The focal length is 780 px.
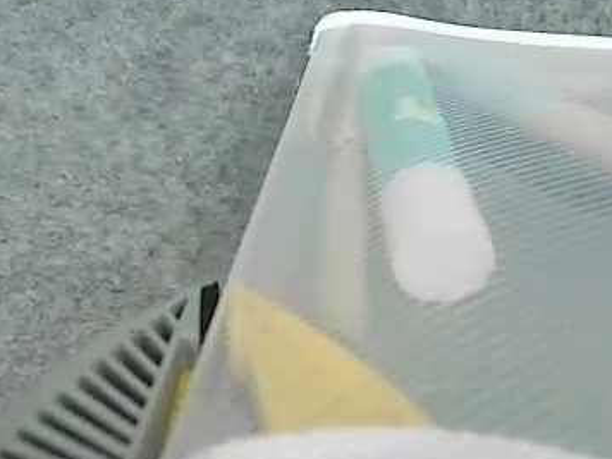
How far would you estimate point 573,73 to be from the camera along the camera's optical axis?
204mm

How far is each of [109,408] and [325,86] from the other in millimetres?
140

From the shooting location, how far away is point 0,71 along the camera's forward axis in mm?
239

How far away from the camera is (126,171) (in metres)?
0.249

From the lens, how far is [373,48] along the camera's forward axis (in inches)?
8.66

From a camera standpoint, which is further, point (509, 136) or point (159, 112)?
point (159, 112)

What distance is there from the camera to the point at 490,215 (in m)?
0.185

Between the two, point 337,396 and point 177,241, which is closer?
point 337,396

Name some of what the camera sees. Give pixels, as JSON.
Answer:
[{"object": "green band", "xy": [408, 119]}]

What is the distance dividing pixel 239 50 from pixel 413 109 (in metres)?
0.076

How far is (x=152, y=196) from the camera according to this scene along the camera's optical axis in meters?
0.251

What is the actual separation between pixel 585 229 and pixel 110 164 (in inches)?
5.60

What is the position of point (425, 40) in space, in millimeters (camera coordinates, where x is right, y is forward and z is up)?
(34, 221, 53)

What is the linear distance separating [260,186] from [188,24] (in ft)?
0.185

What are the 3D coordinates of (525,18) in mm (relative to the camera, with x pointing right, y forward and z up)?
(69, 250, 67)

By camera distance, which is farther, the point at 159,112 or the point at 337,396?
the point at 159,112

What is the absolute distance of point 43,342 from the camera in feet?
0.834

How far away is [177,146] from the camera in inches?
9.81
